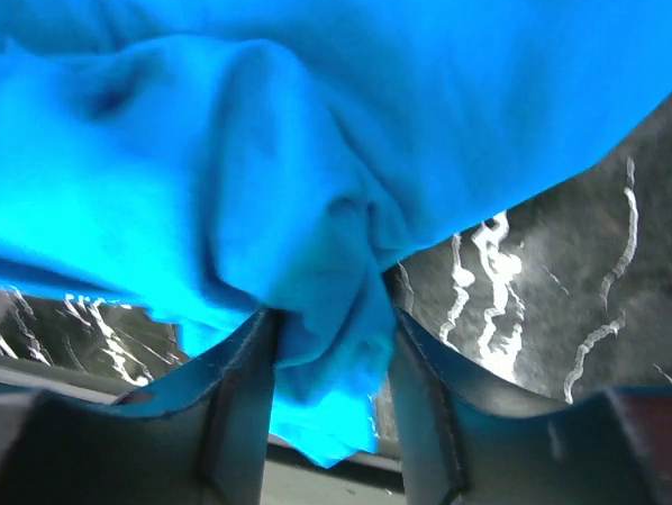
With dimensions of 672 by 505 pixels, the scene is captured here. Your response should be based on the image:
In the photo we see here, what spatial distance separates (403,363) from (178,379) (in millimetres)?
53

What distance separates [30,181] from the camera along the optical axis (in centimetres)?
13.8

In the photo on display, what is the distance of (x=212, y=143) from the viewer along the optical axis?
13.8cm

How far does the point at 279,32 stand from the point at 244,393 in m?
0.112

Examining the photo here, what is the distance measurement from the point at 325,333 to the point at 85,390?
260 millimetres

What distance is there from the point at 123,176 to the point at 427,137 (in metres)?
0.096

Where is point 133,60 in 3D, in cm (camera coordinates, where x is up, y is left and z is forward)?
(6.2, 6.5, 14.1)

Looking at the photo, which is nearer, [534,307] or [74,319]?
[534,307]

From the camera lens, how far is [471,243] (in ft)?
0.547

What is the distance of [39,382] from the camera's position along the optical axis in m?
0.332

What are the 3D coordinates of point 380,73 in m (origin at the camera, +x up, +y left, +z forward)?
(0.056, -0.014, 0.139)

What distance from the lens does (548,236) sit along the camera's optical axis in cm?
15.6

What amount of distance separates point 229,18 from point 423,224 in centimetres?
9.3

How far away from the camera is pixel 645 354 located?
16.3 cm

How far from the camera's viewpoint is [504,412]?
0.205ft

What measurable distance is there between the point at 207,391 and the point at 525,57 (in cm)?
12.0

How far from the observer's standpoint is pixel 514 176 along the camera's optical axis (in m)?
0.140

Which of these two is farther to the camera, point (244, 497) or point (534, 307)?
point (534, 307)

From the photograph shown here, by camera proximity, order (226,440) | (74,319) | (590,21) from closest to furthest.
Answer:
(226,440)
(590,21)
(74,319)

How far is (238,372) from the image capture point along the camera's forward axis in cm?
9.0

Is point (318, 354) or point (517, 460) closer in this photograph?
point (517, 460)

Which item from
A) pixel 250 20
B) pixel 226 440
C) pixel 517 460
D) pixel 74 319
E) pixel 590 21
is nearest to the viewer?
pixel 517 460

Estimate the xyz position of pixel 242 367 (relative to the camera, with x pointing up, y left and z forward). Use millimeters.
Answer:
(-24, 20, 92)
